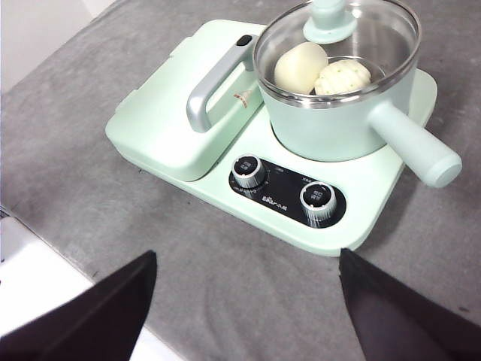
**Question:** What up/down adjustment of the end effector, in its own frame, centers it on the steamer at pixel (323,124)? Answer in a sentence.
**Answer:** In gripper coordinates, the vertical delta from the gripper's pointing axis to the steamer at pixel (323,124) is 0.6 centimetres up.

**Question:** would 20 centimetres of forward travel leave the gripper short of the plain smooth bun at pixel (300,67)
Yes or no?
**Answer:** Yes.

**Question:** For a straight-on approach to the plain smooth bun at pixel (300,67), what lateral and vertical repositioning does the gripper need first? Answer in a sentence.
**Answer:** Centering the claw on the plain smooth bun at pixel (300,67) means moving it 5.6 centimetres right and 5.3 centimetres up.

